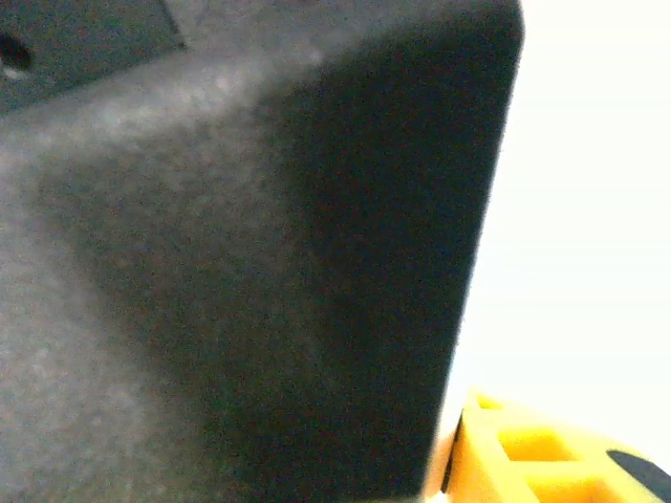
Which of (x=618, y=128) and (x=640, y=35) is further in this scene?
(x=640, y=35)

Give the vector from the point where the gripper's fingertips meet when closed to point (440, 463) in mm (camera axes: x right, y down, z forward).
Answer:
(16, 0, -26)

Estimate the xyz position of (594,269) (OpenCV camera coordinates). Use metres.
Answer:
(0.222, 0.012, 0.350)

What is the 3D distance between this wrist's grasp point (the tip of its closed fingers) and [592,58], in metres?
0.459

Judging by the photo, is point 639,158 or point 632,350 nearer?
point 632,350

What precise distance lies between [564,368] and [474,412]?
298 millimetres

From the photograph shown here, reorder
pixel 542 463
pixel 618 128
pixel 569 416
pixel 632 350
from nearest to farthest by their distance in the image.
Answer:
1. pixel 542 463
2. pixel 569 416
3. pixel 632 350
4. pixel 618 128

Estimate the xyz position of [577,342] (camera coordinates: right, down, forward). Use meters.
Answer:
(0.195, 0.070, 0.330)

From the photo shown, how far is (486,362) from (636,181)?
0.245 meters

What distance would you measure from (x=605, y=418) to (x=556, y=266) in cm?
12.6

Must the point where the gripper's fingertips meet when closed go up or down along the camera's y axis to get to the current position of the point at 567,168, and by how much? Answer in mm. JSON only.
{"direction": "up", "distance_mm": 113}

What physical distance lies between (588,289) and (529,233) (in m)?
0.072

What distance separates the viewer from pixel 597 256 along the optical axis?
35.4cm

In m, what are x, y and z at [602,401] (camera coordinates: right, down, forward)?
(0.213, 0.118, 0.326)

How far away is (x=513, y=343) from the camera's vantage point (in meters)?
0.311

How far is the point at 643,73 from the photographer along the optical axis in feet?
1.376

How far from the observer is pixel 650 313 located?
1.180ft

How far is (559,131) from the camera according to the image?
1.208ft

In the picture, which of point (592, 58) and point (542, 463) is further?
point (592, 58)

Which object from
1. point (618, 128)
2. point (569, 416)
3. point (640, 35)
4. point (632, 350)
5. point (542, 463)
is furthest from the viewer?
point (640, 35)

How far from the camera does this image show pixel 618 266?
35.9cm

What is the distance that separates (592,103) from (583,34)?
0.247 feet

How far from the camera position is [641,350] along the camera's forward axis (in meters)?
0.349

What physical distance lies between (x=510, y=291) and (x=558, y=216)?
0.287ft

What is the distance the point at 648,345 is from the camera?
1.156 ft

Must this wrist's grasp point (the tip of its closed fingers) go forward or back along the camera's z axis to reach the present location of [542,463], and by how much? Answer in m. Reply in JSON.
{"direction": "back", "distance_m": 0.035}

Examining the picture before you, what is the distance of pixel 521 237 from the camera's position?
13.10 inches
